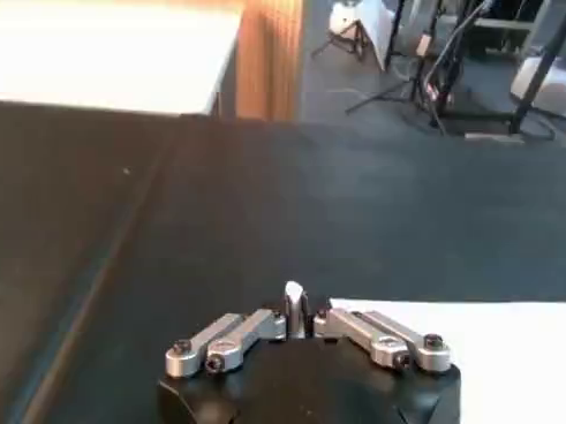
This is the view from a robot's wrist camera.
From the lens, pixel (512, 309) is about 248 millimeters away.
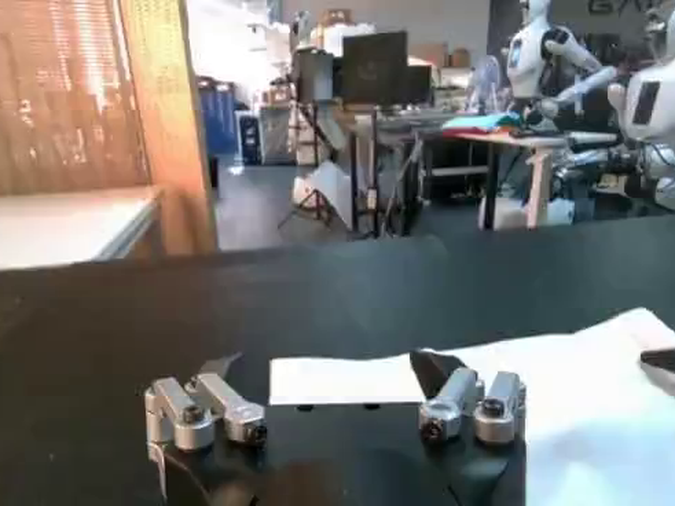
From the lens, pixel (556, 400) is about 308 millimeters away.
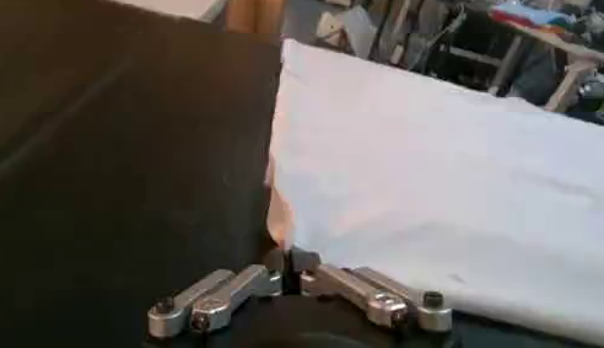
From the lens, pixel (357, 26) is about 3283 millimeters away.
